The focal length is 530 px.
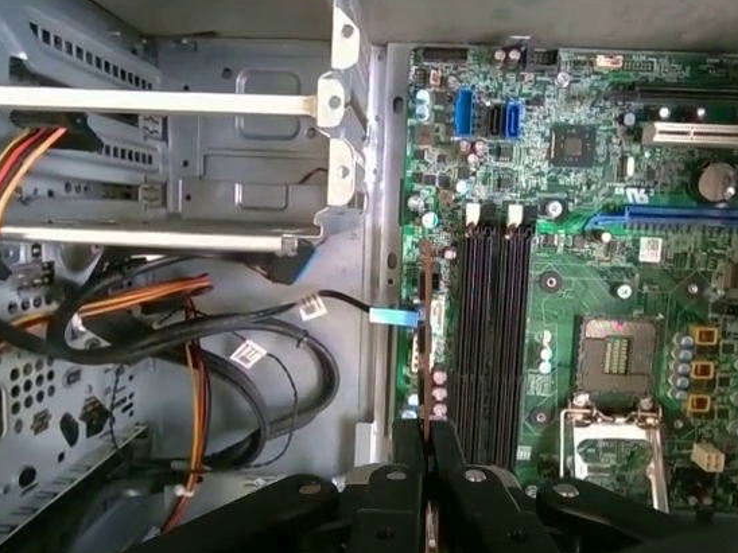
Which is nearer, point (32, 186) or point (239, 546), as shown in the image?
point (239, 546)

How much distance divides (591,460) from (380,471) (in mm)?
211

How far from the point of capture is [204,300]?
30.1 cm

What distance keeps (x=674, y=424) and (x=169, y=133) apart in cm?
31.9

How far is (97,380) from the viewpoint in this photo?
0.274 metres

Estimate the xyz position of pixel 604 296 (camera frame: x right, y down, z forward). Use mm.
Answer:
(126, 11, 279)

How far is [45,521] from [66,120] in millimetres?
161

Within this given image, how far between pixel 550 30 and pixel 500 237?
0.334 ft

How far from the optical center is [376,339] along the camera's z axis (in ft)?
0.993

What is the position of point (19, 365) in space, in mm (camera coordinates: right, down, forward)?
(-141, 36, 217)

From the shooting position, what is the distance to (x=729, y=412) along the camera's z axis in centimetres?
28.1

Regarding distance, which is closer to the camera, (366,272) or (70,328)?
(70,328)

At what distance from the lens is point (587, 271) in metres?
0.278

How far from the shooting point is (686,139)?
253 mm

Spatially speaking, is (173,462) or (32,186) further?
(173,462)

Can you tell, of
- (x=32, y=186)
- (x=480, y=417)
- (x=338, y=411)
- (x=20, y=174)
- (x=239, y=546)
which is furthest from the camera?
(x=338, y=411)

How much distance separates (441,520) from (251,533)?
0.047 meters

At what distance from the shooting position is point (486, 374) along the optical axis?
284 mm

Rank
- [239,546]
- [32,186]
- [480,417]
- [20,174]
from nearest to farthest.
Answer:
[239,546] < [20,174] < [32,186] < [480,417]

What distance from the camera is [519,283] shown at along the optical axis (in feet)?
0.904

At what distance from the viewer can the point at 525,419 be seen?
0.290 meters

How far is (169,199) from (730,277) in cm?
30.7

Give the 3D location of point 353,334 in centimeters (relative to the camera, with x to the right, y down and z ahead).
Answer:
(-0.9, 3.3, 30.5)
